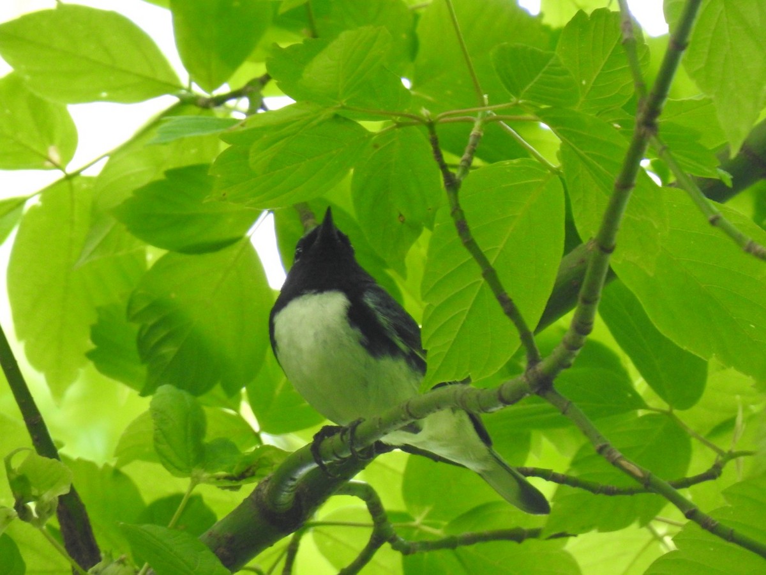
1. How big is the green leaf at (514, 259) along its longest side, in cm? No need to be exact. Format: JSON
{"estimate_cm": 8}
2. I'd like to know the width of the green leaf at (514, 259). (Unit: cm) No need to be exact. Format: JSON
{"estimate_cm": 4}
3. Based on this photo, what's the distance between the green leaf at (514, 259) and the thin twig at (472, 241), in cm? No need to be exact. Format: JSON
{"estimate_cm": 2}
